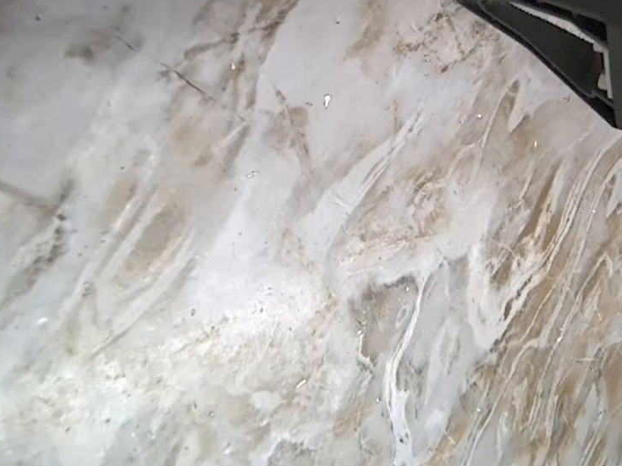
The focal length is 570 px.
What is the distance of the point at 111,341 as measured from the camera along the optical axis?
18.1 cm

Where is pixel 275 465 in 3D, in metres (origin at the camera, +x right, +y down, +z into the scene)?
(-0.012, 0.080, 0.224)

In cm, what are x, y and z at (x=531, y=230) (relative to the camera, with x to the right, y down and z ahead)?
(10.6, -0.1, 26.7)

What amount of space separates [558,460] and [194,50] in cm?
28.5

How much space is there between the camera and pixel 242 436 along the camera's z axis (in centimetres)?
21.4

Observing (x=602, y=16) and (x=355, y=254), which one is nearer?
(x=602, y=16)

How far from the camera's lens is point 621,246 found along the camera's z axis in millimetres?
308

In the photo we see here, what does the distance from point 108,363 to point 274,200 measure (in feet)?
0.227

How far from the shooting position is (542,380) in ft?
0.975

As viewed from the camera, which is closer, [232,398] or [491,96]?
[232,398]

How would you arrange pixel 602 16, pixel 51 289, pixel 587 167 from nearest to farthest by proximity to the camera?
pixel 602 16
pixel 51 289
pixel 587 167

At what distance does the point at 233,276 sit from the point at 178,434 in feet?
0.170

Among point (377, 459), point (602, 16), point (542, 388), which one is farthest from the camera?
point (542, 388)

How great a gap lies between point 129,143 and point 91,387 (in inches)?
2.76

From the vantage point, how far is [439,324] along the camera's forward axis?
0.821 feet

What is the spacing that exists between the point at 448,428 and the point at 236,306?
0.419 ft

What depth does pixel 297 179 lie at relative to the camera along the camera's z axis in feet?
0.653

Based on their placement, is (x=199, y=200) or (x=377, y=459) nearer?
(x=199, y=200)

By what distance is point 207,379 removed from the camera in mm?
201

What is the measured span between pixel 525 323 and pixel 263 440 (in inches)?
5.55

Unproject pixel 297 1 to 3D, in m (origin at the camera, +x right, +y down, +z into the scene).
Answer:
(-0.004, -0.072, 0.183)

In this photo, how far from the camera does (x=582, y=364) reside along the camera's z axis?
1.029 feet

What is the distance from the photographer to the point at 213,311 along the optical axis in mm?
196
